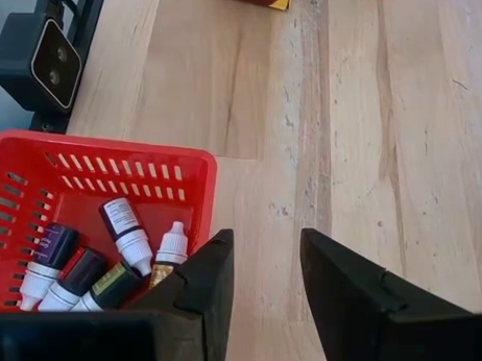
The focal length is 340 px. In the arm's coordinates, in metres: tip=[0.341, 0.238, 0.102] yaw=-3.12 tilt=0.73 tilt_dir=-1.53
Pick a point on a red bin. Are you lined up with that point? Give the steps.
Red bin: pixel (64, 173)
Spot straight below the gripper: (255, 276)
Offset right in the image ~ -0.110 m
Offset up in the image ~ 0.053 m
Image right, in the arm's axes = (cos(yaw), sin(yaw)) = (cos(-3.12), sin(-3.12)) = (-1.000, -0.022)
Image up, in the arm's axes = (-sin(yaw), cos(yaw)) = (0.022, -1.000)
Move = offset right * image right + offset up * image up = -0.110 * (-1.000, -0.022) + 0.053 * (0.022, -1.000) = (0.111, -0.051) m
Target = tip + move = (0.341, 0.238) + (0.111, -0.051) = (0.452, 0.187) m
Length of the move = sqrt(0.111**2 + (-0.051)**2) = 0.122 m
Lined up (within 0.02 m)? 0.122 >= 0.02, so no
